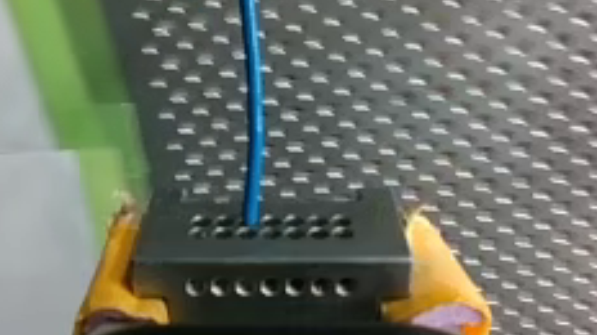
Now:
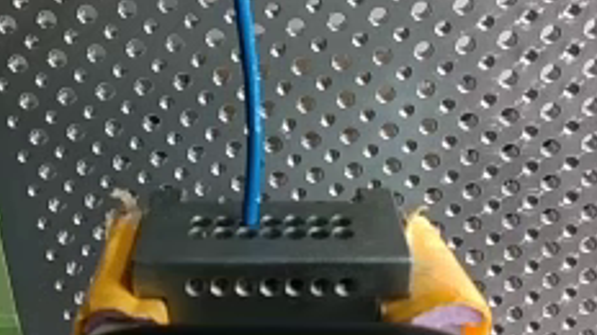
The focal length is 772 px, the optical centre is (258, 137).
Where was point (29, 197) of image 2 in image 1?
[169, 151]
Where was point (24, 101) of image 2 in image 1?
[168, 63]
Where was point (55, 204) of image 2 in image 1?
[191, 158]
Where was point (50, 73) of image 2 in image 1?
[193, 37]
